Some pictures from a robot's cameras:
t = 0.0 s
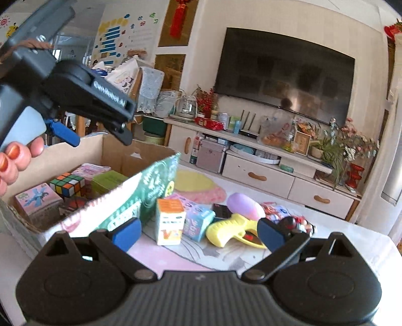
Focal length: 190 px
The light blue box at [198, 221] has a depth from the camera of 10.8 inches.
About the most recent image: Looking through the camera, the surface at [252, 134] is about 56.3 inches away.
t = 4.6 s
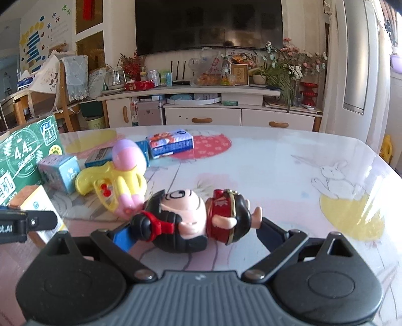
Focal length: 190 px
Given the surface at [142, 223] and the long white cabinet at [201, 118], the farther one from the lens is the long white cabinet at [201, 118].
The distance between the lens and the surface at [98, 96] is 52.3 inches.
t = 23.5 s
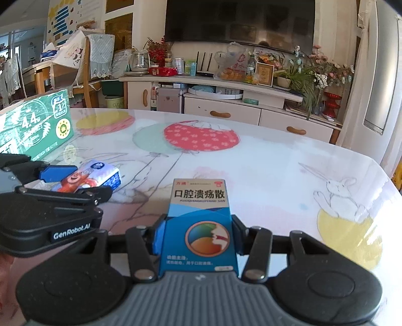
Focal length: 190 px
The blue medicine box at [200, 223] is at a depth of 4.4 inches.
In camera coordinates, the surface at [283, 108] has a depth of 42.9 inches.
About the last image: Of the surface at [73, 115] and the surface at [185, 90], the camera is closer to the surface at [73, 115].
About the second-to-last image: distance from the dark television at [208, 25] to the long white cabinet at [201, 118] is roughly 29.8 inches
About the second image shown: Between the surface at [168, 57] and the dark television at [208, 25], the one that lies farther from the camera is the surface at [168, 57].
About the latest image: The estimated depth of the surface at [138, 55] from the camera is 47.7 inches.
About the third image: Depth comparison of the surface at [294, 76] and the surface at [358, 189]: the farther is the surface at [294, 76].
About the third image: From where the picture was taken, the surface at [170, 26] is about 44.7 inches away.
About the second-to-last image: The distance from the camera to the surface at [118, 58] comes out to 51.3 inches.
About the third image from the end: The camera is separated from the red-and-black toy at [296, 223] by 11.0 inches.
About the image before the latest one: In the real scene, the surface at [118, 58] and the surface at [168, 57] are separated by 19.3 inches, point to point.
